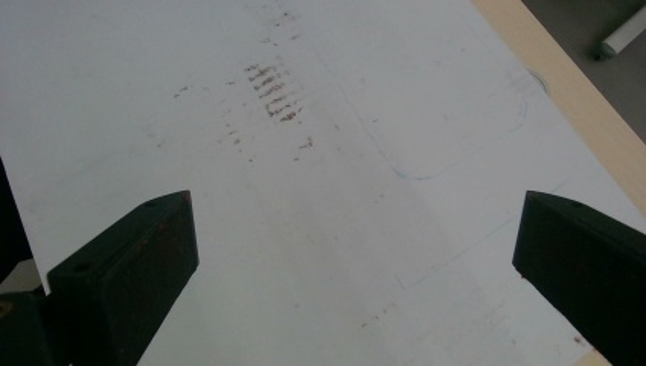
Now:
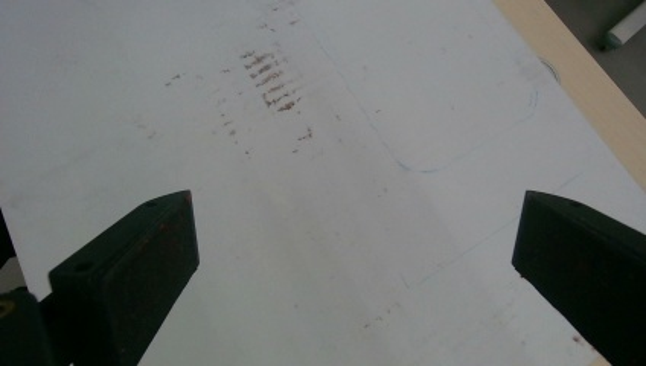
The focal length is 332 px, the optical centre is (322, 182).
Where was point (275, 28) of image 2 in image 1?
[277, 42]
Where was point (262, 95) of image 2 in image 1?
[265, 106]
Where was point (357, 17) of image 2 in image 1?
[355, 32]
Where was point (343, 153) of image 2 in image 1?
[342, 161]
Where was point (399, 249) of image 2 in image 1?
[395, 252]
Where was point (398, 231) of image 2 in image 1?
[394, 235]
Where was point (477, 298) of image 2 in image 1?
[470, 299]
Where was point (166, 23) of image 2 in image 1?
[175, 38]
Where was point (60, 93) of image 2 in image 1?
[74, 104]
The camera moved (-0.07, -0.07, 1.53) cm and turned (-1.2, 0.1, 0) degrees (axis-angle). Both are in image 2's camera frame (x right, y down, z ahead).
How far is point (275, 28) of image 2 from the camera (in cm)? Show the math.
In image 1: (277, 42)
Lens distortion: small
With the camera's turn undone = (277, 42) rotated by (1.2, -0.1, 0) degrees = (276, 34)
Shift in y = 34 − 28 = 6 px, too small to triangulate
Depth by eye ≈ 32.7 cm
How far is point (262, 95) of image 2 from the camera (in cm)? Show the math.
In image 1: (265, 106)
Lens distortion: small
With the camera's turn undone = (265, 106) rotated by (1.2, -0.1, 0) degrees = (264, 99)
Shift in y = 99 − 95 = 4 px, too small to triangulate
Depth by eye ≈ 30.5 cm
